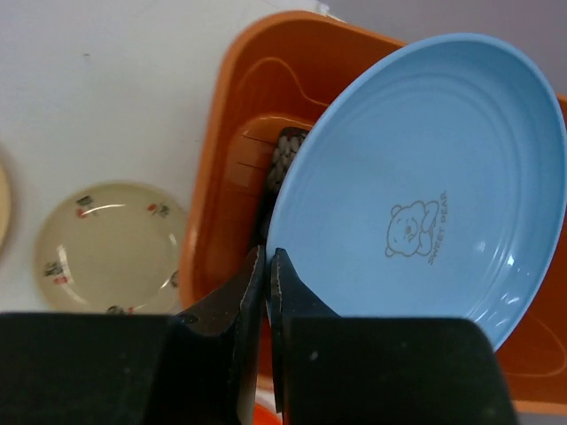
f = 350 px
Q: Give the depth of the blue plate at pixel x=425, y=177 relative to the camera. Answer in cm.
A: 17.2 centimeters
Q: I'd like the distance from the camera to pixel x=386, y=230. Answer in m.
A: 0.174 meters
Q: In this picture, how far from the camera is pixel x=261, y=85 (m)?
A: 0.334 meters
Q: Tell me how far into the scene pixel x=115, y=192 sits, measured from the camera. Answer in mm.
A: 360 millimeters
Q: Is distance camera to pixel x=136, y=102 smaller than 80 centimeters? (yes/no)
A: yes
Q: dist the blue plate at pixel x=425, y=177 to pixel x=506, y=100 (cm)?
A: 5.3 centimeters
